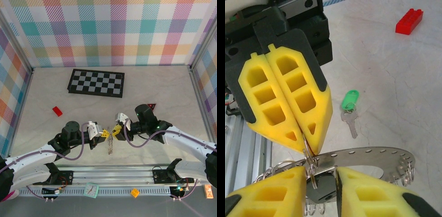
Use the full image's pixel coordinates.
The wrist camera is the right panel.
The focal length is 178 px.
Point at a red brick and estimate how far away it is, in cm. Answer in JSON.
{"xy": [410, 21], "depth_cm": 37.5}
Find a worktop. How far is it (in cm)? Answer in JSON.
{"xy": [420, 90], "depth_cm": 29.3}
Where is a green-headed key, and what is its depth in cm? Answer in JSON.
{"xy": [350, 100], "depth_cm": 30.9}
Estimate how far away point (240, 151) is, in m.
0.307
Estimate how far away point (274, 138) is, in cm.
9.8
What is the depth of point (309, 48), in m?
0.102
